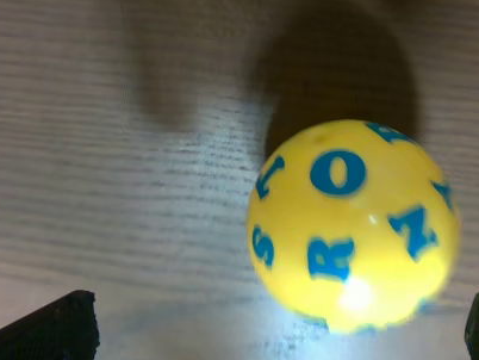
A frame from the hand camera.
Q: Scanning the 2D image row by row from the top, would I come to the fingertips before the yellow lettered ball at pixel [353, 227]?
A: No.
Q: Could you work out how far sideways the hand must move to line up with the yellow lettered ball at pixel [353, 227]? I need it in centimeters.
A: Right by 2.0 centimeters.
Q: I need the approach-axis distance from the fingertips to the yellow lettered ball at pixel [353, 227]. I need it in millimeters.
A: 8 millimeters.
